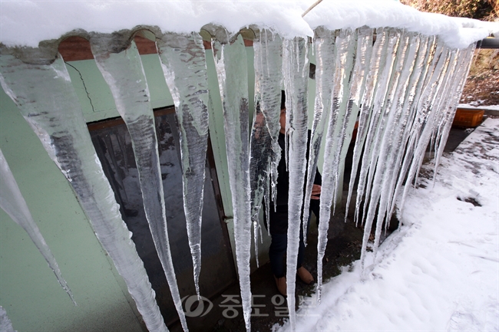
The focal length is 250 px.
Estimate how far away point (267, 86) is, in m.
1.200
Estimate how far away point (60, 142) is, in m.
0.897
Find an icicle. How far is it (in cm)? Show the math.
Pixel: (294, 155)
Endpoints: (292, 327), (296, 37)
Apparent size = √((296 - 292)² + (327 - 37)²) = 290 px
Physical size ≈ 150.0 cm
Distance = focal length · physical size / apparent size = 250 · 150.0 / 290 = 129.3 cm
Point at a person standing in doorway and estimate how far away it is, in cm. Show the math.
Pixel: (282, 217)
Endpoints: (282, 91), (284, 294)
Apparent size = √((284 - 282)² + (294 - 91)²) = 203 px
Physical size ≈ 166.4 cm
Distance = focal length · physical size / apparent size = 250 · 166.4 / 203 = 204.9 cm
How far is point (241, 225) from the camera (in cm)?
135.7
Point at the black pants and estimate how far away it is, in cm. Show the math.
Pixel: (282, 242)
Endpoints: (278, 208), (284, 275)
Apparent size = √((284 - 278)² + (275 - 208)²) = 67 px
Physical size ≈ 57.7 cm
Distance = focal length · physical size / apparent size = 250 · 57.7 / 67 = 215.3 cm
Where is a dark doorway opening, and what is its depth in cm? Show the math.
Pixel: (176, 221)
Endpoints: (120, 118), (209, 297)
Apparent size = √((209 - 120)² + (297 - 118)²) = 200 px
Physical size ≈ 144.7 cm
Distance = focal length · physical size / apparent size = 250 · 144.7 / 200 = 180.9 cm
